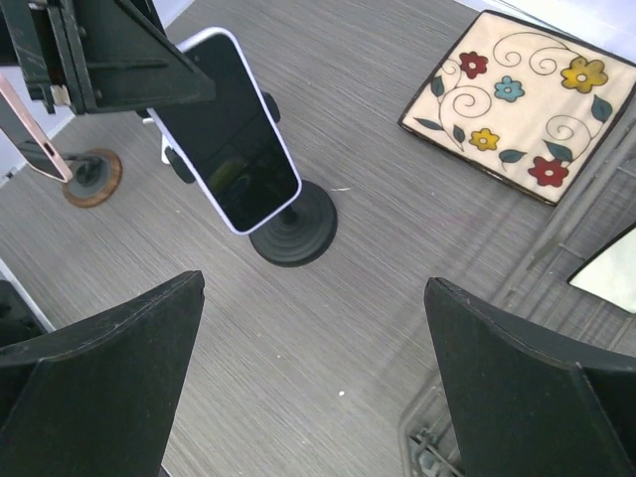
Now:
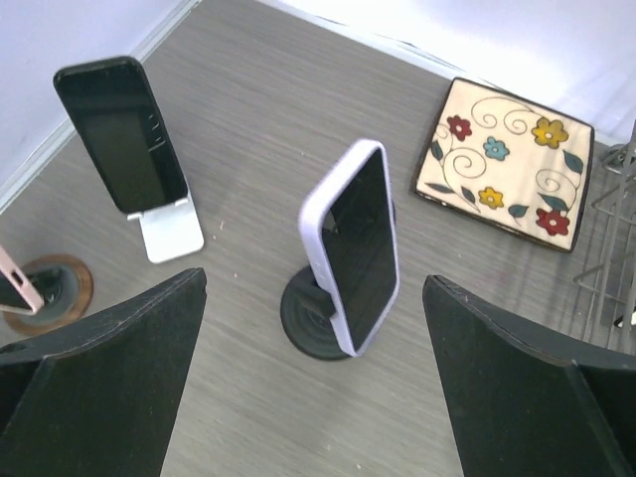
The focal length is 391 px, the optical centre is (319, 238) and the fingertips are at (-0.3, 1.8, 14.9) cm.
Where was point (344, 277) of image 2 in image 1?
[197, 150]
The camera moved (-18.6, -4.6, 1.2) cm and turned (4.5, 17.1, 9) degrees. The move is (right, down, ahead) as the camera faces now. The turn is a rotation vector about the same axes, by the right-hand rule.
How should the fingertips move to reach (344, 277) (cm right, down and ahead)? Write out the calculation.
In image 1: (197, 150)
Lens distortion: small
Without the rotation = (197, 150) rotated by (-4.5, -17.1, -9) degrees = (42, 203)
Shift in x = 42 - 344 = -302 px
Pixels from centre = 42 - 319 = -277 px
Depth = (focal length * move right - pixels from centre * move ahead) / shift = (391 * (-18.6) - (-277) * 1.2) / (-302) = (-7272.6 - (-332.4)) / (-302) = -6940.2 / (-302) = 23.0 cm
Right of the camera = (x - centre x) * depth / focal length = (344 - 319) * 23.0 / 391 = 1.5 cm
Down from the camera = (y - centre y) * depth / focal length = (277 - 238) * 23.0 / 391 = 2.3 cm
Offset = (right, down, depth) - fingertips = (1.5, 2.3, 23.0) - (-0.3, 1.8, 14.9) = (1.8, 0.5, 8.1) cm
Is that point where the fingertips would close? no
